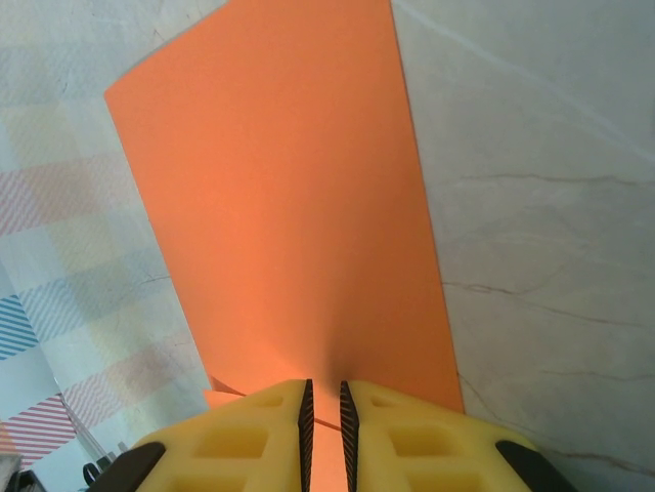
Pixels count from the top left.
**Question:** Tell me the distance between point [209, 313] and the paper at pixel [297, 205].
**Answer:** 6.5 centimetres.

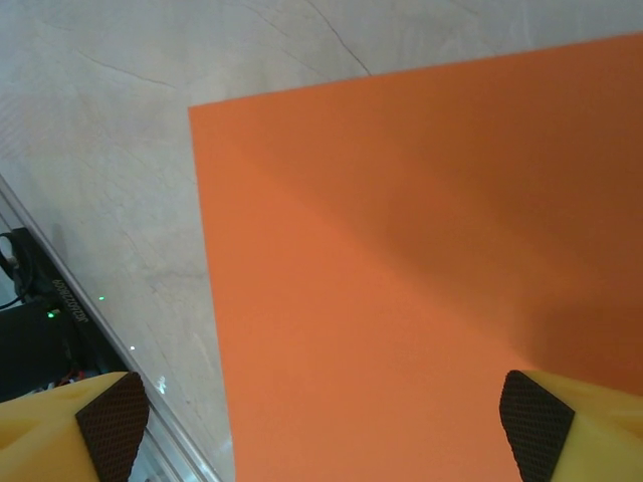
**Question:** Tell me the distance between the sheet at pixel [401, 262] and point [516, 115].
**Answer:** 4.9 centimetres.

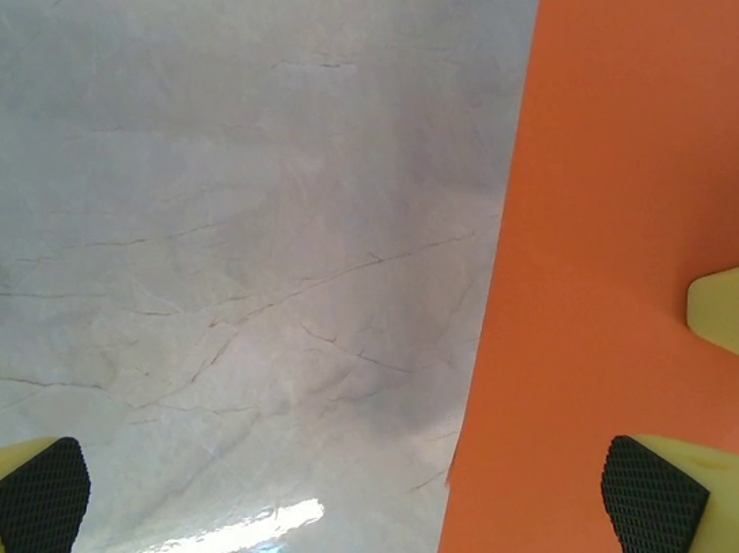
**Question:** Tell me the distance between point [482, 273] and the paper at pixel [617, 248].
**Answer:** 9.2 centimetres.

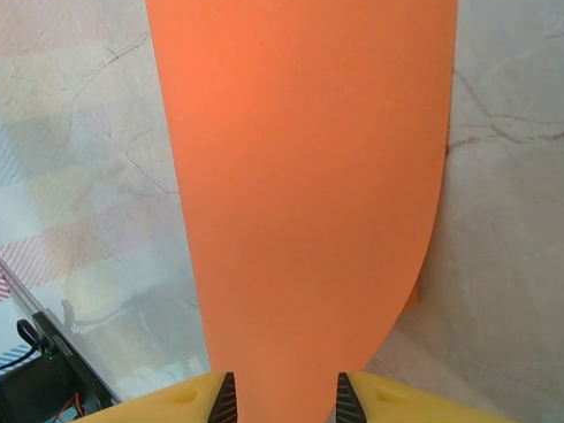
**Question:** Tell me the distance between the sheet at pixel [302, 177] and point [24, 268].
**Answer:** 49.3 centimetres.

